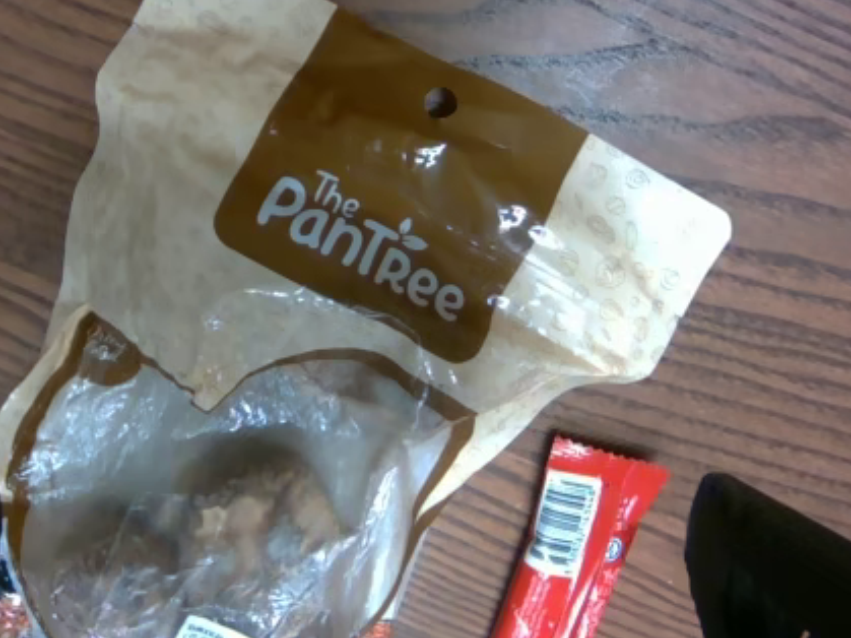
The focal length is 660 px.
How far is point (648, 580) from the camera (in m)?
0.21
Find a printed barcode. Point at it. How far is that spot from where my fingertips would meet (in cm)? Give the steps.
Where the fingertips would meet: at (328, 509), depth: about 9.5 cm
Printed barcode: at (569, 496), depth: about 18.9 cm
Forward = object depth - fingertip depth = 18.9 - 9.5 = 9.4 cm
Right of the fingertips: about 6.9 cm
Down from the fingertips: about 3.0 cm
Total distance = sqrt(forward^2 + right^2 + down^2) = sqrt(9.4^2 + 6.9^2 + 3.0^2) = 12.0 cm
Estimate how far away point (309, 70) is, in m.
0.16
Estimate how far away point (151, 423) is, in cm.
18.4
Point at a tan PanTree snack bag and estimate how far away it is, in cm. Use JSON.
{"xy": [376, 257], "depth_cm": 15.4}
